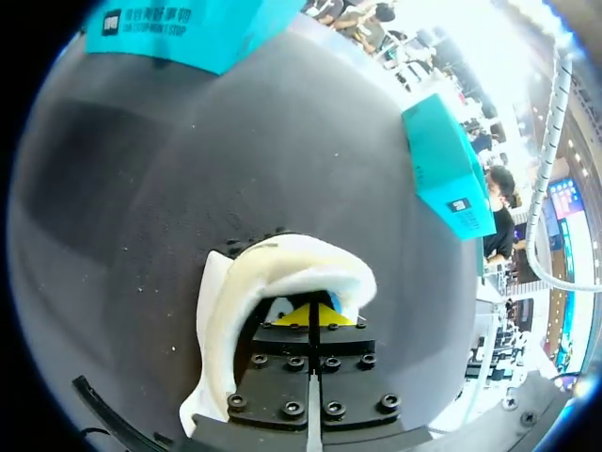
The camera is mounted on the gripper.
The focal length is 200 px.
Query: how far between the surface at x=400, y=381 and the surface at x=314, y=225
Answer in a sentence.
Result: The real-world distance between the surface at x=400, y=381 and the surface at x=314, y=225 is approximately 31.3 cm.
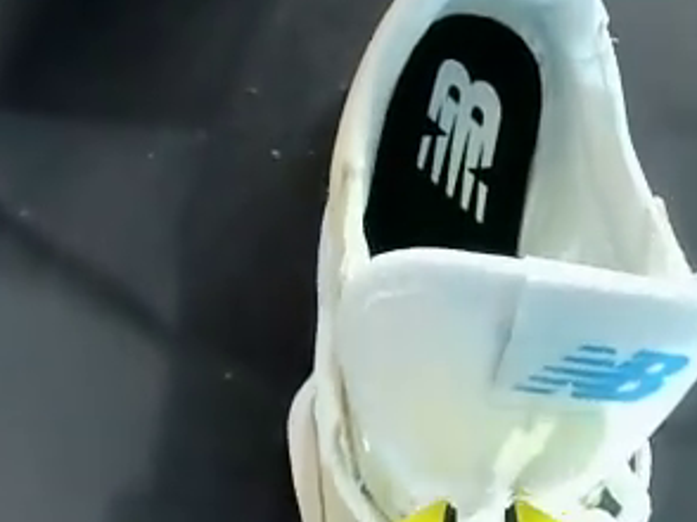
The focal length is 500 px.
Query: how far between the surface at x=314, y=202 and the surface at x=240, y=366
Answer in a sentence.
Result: The real-world distance between the surface at x=314, y=202 and the surface at x=240, y=366 is approximately 7.7 cm.
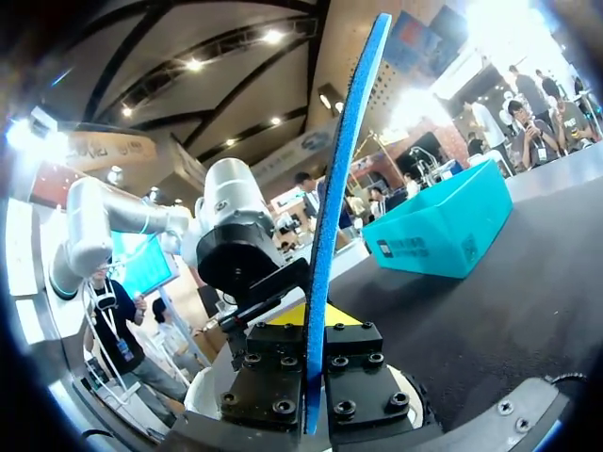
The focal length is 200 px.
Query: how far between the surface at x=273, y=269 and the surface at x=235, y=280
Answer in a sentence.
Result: The real-world distance between the surface at x=273, y=269 and the surface at x=235, y=280 is approximately 4.2 cm.
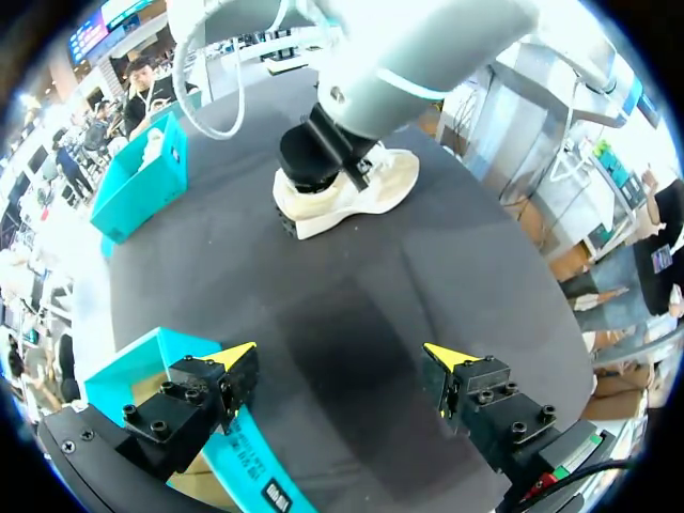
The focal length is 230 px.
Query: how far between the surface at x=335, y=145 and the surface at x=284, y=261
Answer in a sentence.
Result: The real-world distance between the surface at x=335, y=145 and the surface at x=284, y=261 is approximately 22.2 cm.
